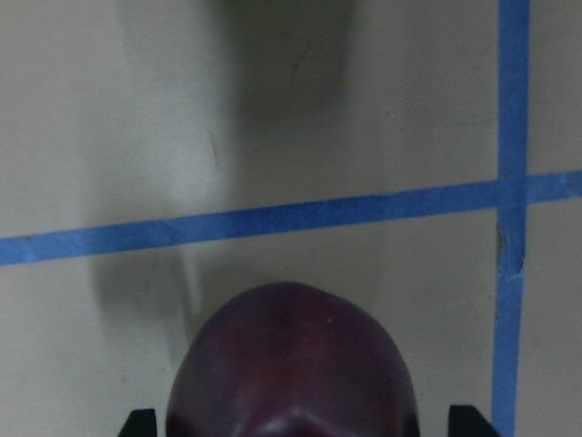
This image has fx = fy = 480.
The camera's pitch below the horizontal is 75°.
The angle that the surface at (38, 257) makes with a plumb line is 90°.
